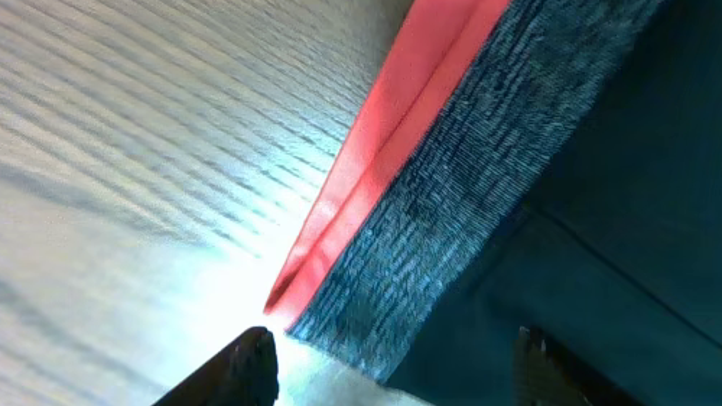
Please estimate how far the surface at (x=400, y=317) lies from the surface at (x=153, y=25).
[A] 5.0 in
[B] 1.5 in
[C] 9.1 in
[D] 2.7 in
[A]

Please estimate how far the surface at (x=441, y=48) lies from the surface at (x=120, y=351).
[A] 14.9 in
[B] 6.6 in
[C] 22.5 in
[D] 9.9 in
[B]

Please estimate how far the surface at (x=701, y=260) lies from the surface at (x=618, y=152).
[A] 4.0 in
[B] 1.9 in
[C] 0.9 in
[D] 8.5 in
[B]

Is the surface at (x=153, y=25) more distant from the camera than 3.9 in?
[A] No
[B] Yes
[B]

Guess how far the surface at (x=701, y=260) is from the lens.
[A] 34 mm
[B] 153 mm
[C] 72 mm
[B]

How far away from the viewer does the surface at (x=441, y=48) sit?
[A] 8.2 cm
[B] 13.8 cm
[B]

